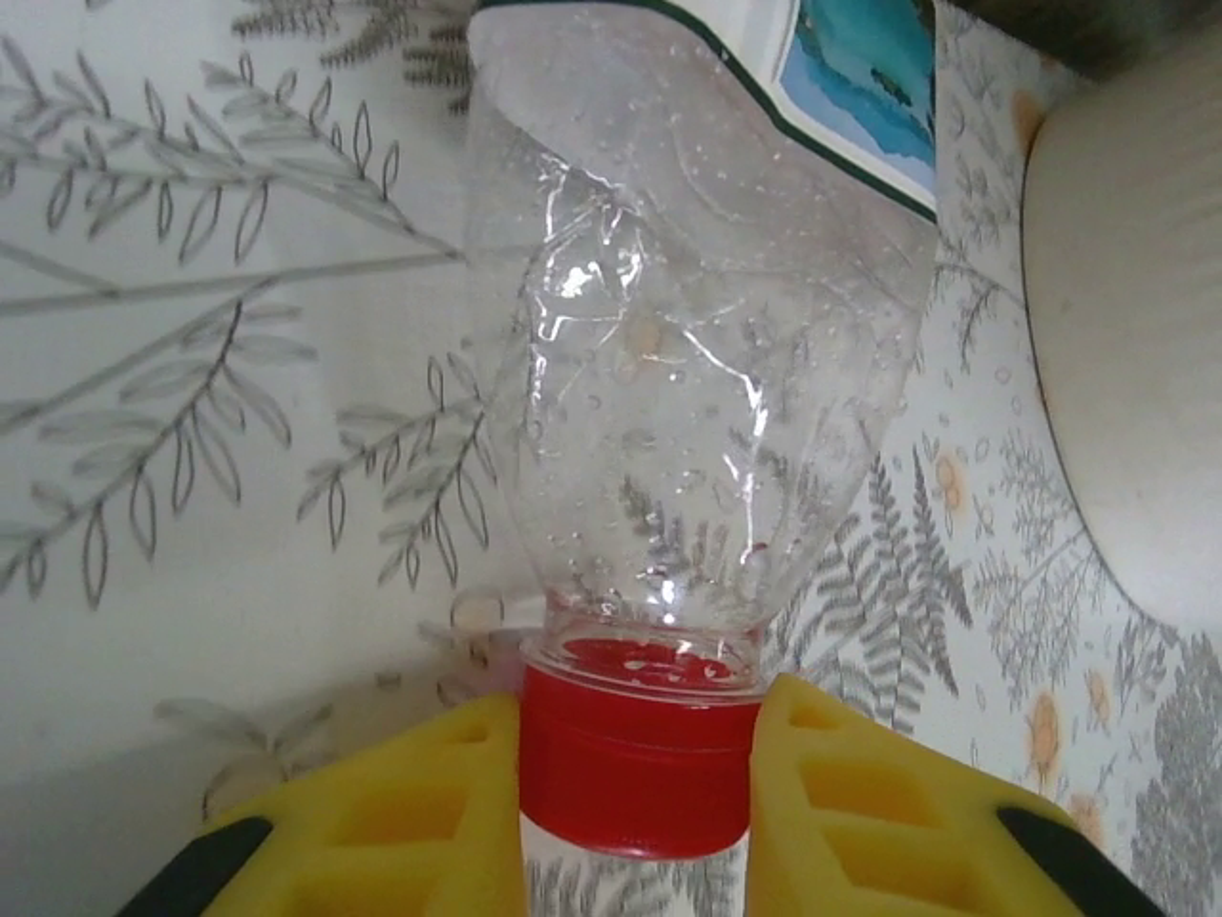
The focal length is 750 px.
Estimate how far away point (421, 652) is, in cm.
9.6
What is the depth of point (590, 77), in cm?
9.2
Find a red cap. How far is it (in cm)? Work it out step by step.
Position in the image: (631, 774)
Endpoints: (627, 854), (645, 645)
Size in pixels = √((645 − 627)² + (854 − 645)²) = 210 px
Physical size ≈ 2.2 cm
Distance from the camera = focal length × physical size ÷ size in pixels = 750 × 2.2 ÷ 210 = 7.9 cm
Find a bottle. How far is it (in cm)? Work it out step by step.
Position in the image: (697, 300)
Endpoints: (699, 42), (699, 854)
Size in pixels = 854 − 42 = 812 px
Physical size ≈ 9.6 cm
Distance from the camera = focal length × physical size ÷ size in pixels = 750 × 9.6 ÷ 812 = 8.9 cm
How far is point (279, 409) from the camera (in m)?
0.089
